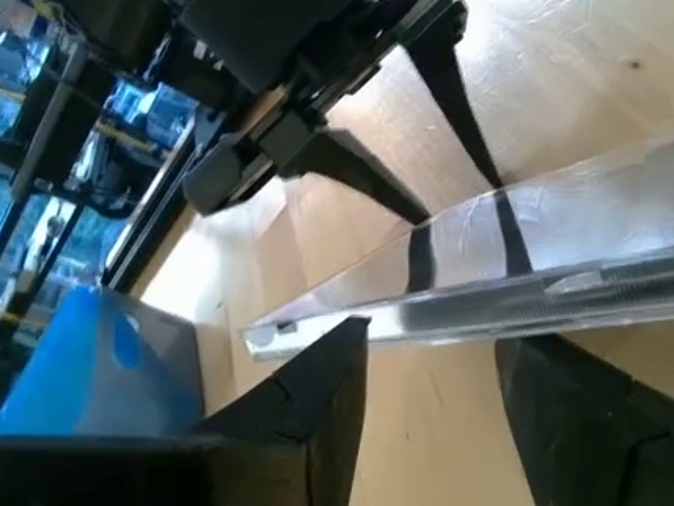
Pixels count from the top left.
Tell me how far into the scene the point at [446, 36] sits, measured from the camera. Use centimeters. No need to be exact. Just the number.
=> 21
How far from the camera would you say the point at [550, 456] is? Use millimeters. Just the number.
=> 87
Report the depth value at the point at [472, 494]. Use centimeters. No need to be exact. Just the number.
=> 19
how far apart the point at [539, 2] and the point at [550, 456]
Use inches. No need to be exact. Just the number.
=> 10
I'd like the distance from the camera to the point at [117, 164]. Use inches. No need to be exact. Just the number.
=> 85
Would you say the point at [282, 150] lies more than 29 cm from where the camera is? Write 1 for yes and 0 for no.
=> 0
